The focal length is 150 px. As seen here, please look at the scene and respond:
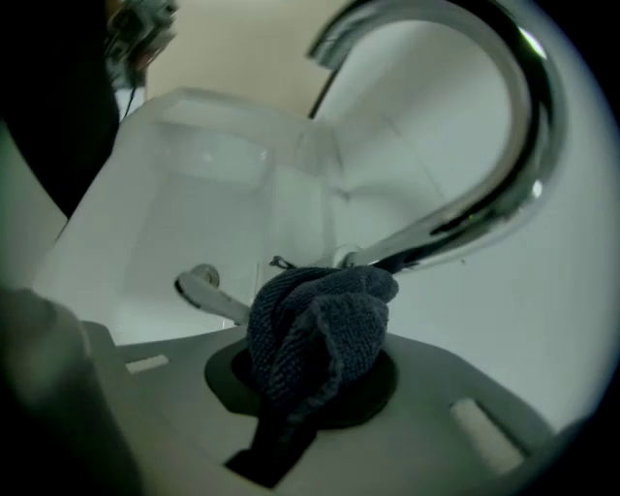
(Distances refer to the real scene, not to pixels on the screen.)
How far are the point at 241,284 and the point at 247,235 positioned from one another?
102mm

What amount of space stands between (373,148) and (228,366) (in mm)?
288

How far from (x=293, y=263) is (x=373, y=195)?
152 mm

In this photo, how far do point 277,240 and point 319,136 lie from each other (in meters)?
0.339

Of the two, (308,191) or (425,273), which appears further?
(308,191)

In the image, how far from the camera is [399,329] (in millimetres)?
116

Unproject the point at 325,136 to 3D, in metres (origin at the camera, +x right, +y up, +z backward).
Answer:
(0.046, 0.299, -0.344)

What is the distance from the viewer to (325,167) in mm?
308

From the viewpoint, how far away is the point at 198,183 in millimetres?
289

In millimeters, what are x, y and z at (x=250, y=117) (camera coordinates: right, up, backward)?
(-155, 336, -296)

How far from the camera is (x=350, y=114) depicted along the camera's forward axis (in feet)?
0.894

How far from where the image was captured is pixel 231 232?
0.958 ft

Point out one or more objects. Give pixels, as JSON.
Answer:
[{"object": "cloth", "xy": [316, 339]}, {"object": "chrome lever", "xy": [209, 292]}]

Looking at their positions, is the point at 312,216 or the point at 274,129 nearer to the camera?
the point at 312,216

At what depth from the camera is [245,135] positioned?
0.282 metres

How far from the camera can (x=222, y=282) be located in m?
0.261

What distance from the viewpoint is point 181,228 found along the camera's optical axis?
0.255m

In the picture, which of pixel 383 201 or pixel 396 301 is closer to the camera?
pixel 396 301
